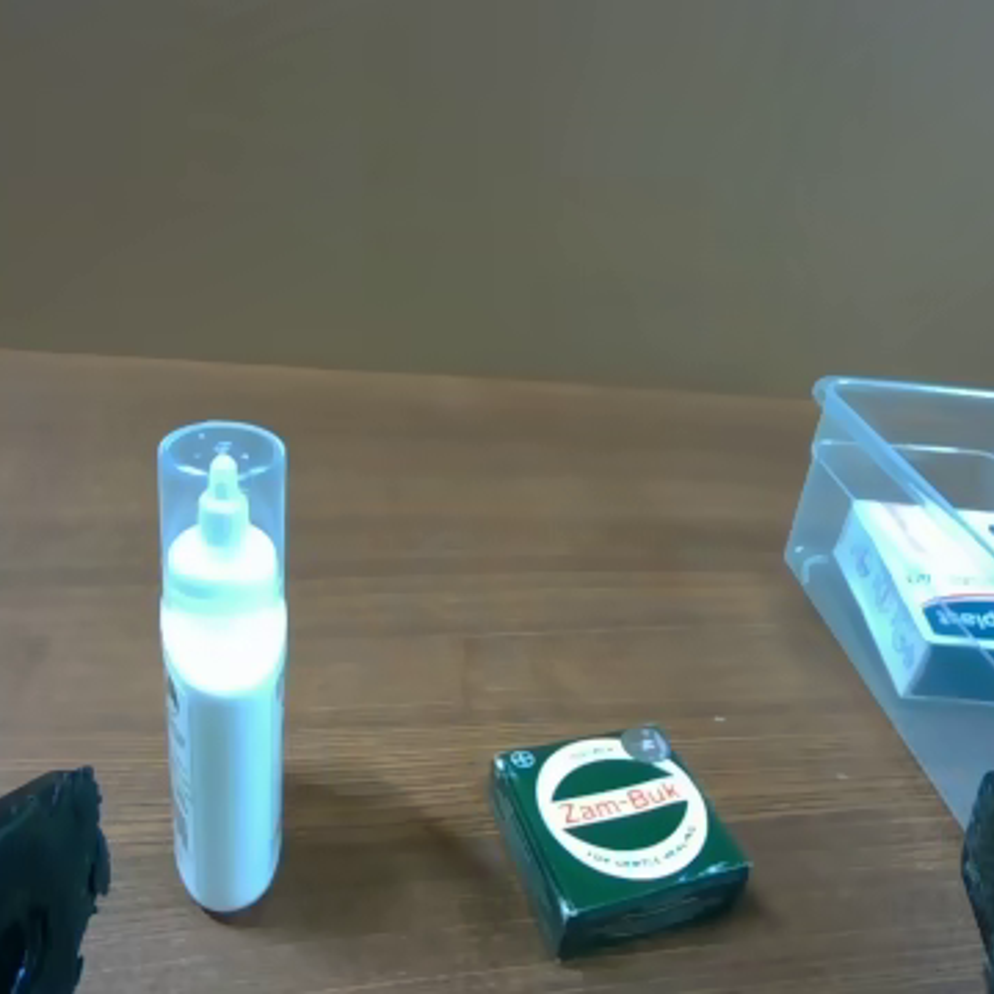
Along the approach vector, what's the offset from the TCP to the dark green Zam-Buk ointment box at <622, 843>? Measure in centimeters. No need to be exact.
About 13 centimeters.
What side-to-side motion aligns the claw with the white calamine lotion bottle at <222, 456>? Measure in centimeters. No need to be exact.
Left 7 centimeters.
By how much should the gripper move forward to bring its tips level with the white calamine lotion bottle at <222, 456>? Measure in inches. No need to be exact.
About 5 inches.
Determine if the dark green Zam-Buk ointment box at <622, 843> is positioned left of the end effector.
No.
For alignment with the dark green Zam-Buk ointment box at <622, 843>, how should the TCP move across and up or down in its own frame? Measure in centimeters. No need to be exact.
Right 3 centimeters and down 14 centimeters.
